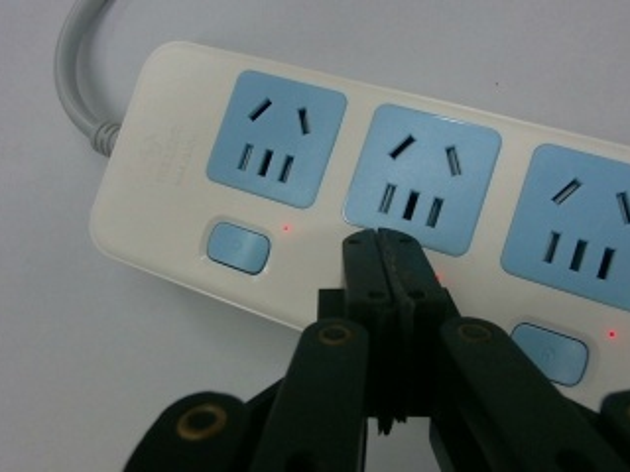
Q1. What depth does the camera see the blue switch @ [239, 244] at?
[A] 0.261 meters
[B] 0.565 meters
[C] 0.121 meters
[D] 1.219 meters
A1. [C]

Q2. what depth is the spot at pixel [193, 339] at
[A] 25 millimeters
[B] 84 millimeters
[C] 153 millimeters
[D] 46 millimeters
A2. [C]

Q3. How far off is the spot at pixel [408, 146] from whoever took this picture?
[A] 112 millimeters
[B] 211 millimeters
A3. [A]

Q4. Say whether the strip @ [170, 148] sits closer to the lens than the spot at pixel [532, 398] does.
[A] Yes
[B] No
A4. [B]

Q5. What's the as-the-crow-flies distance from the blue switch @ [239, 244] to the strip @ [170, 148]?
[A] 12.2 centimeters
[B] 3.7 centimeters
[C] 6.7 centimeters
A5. [B]

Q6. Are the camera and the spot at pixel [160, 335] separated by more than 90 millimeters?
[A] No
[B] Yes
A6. [B]

